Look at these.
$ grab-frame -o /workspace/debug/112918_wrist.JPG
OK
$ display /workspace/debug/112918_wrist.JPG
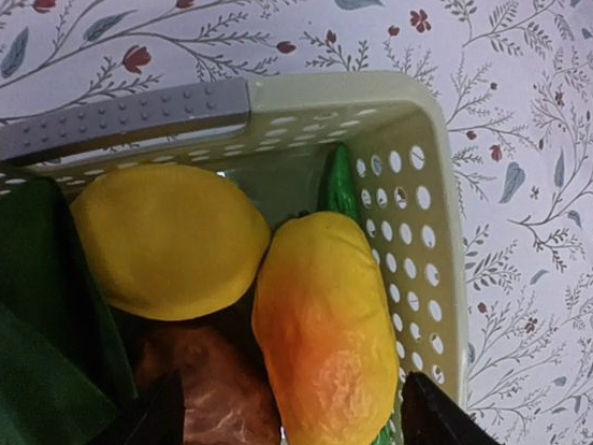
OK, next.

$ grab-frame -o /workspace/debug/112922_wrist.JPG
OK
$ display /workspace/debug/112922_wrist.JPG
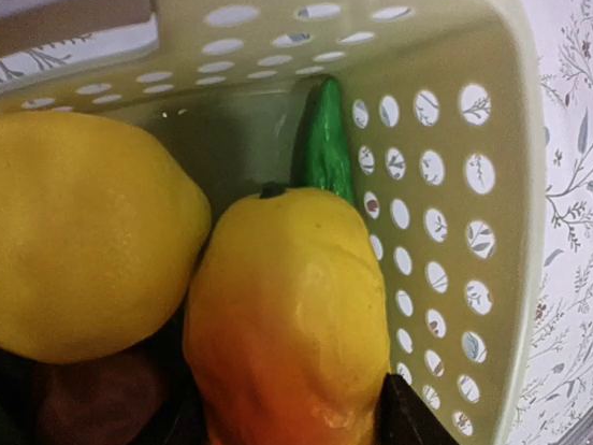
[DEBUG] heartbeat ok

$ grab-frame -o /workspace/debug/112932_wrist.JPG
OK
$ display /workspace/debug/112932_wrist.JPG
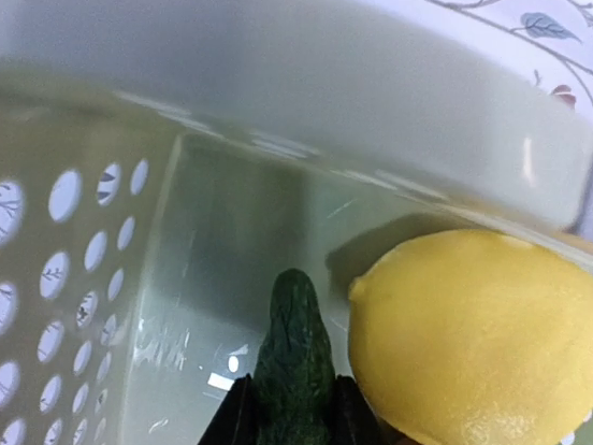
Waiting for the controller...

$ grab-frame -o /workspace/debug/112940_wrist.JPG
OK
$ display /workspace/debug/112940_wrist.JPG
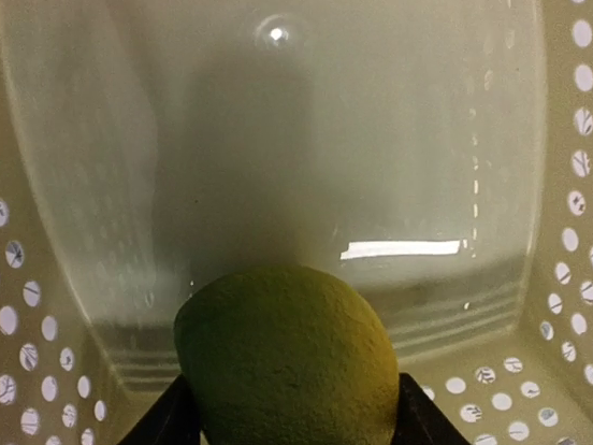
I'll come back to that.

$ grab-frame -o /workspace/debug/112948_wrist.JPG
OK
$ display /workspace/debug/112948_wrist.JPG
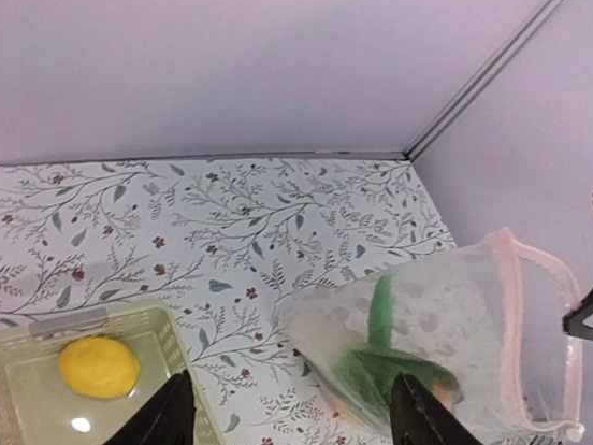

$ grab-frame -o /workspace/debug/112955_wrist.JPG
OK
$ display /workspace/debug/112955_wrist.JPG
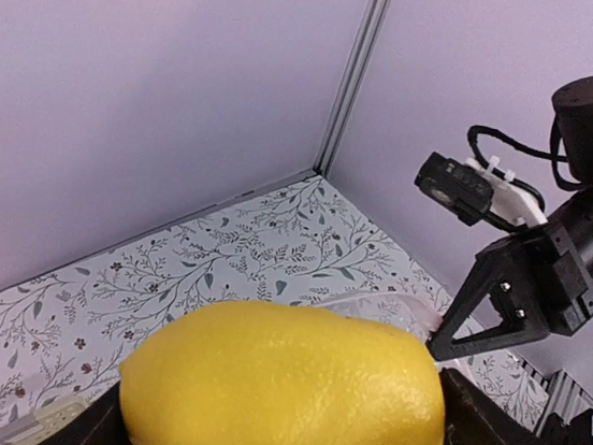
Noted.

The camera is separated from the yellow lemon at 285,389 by 0.066m.
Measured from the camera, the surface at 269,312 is 0.080m away.
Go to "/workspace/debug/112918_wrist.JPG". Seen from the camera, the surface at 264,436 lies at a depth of 0.141m.
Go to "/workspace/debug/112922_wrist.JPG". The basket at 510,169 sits 0.063m from the camera.
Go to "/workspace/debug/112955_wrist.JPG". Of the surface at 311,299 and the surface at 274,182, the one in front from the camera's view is the surface at 311,299.
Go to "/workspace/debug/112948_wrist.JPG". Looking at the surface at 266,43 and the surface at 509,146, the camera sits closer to the surface at 266,43.
